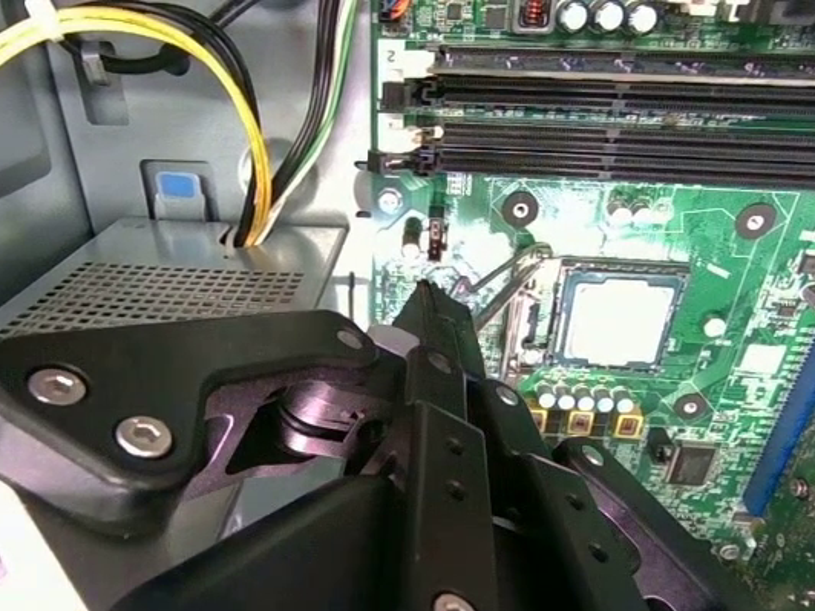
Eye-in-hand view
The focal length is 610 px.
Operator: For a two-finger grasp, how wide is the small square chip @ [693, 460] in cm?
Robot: 1.5 cm
